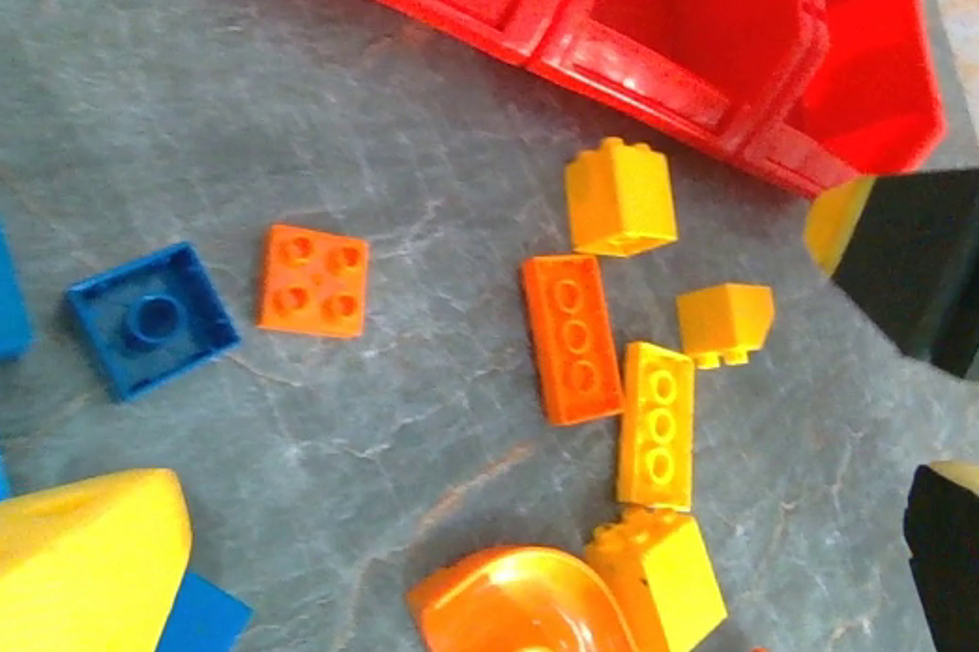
Q1. sideways and vertical correction to aim the gripper at the orange arch near column 506, row 611?
A. left 11 millimetres and up 145 millimetres B. left 11 millimetres and down 145 millimetres
A1. B

Q2. how far do I still have to push forward to be even with the orange arch near column 506, row 611
A. 57 millimetres B. 92 millimetres
A2. B

